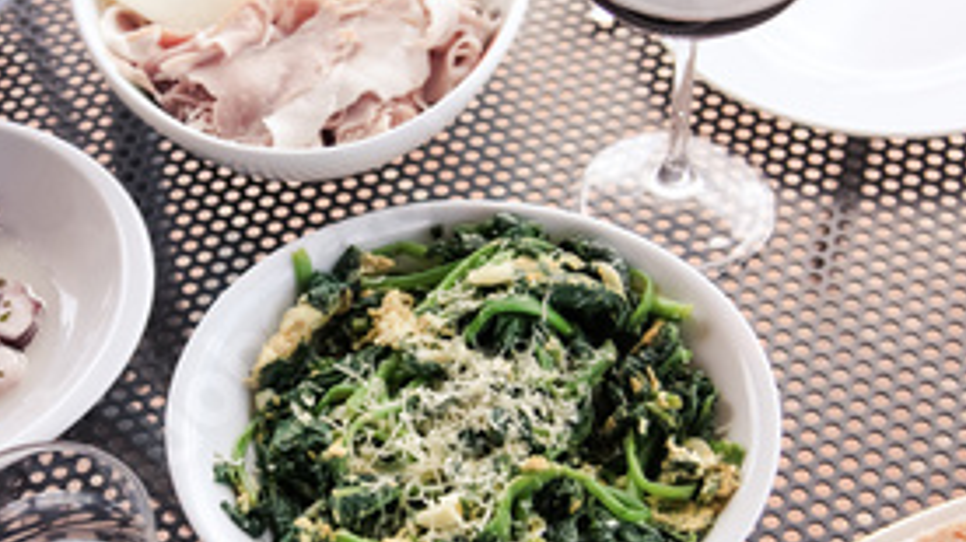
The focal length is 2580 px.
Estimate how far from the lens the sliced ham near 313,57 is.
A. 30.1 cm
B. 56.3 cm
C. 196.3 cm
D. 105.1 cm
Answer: D
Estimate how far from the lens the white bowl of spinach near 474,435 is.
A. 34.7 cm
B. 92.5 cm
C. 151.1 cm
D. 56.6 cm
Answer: B
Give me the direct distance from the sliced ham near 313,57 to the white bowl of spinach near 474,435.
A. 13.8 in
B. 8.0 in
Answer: B
